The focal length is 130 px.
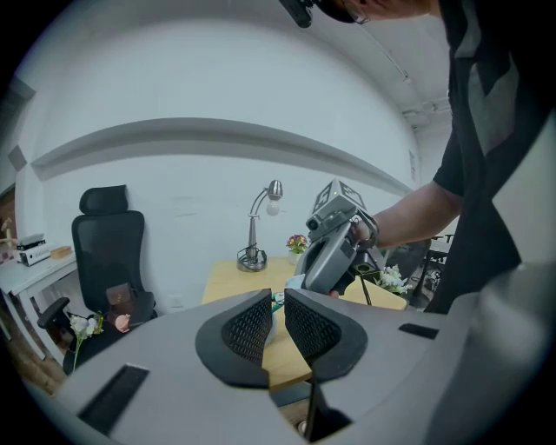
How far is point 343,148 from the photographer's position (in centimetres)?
91.3

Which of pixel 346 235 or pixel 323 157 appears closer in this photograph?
pixel 346 235

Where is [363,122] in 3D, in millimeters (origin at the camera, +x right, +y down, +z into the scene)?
(901, -1056, 1017)

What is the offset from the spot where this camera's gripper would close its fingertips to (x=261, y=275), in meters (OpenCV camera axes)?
(-0.073, 0.170, 0.429)

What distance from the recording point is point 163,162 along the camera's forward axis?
0.596m

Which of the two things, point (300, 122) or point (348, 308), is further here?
point (300, 122)

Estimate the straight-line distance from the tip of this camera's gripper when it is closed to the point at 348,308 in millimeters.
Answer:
59

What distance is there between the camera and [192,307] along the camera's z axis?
757 millimetres

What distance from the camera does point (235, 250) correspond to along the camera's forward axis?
0.839m

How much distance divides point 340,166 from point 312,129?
19.35 inches

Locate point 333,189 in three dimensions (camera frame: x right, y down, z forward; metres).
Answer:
(0.091, -0.054, 0.201)

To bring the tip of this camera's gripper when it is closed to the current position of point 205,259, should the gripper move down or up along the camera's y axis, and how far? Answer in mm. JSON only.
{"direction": "down", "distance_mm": 180}

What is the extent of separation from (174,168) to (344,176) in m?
1.373

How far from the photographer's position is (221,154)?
0.727m

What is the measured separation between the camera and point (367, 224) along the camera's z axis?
16.9 cm

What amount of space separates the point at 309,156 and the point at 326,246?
39.78 inches

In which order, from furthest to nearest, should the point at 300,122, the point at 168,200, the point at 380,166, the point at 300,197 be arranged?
the point at 380,166
the point at 300,197
the point at 300,122
the point at 168,200

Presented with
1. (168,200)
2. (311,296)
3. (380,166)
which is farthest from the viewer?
(380,166)

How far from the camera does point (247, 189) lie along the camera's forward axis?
0.819 meters

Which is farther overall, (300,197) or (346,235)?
(300,197)

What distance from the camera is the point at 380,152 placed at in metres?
1.174

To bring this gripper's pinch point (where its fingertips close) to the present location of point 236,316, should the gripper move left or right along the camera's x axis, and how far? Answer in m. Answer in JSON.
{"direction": "left", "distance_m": 0.031}

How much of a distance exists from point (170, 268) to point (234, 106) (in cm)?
106.4

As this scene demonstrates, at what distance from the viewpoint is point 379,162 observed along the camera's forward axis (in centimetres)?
115.9

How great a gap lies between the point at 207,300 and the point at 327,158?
1256mm

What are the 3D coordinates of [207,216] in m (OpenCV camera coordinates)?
(-0.427, -0.039, 0.745)

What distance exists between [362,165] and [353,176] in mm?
159
